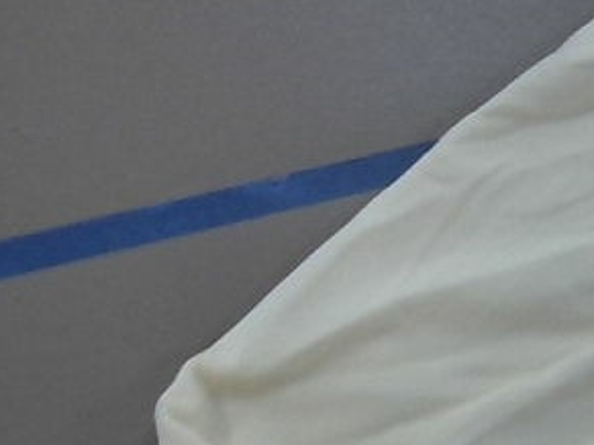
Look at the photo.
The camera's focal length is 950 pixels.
Checking: how far is point x=121, y=27 from point x=223, y=401, in centimeters? -> around 10.6 centimetres
Checking: how far is point x=64, y=274 from point x=441, y=152, in centimeters? -> around 10.4 centimetres
Checking: how far is point x=166, y=409 from point x=3, y=260, in centimeters? -> around 5.5 centimetres
Depth estimate for point x=64, y=274, please. Measure in centimeters. -> around 23.2 centimetres
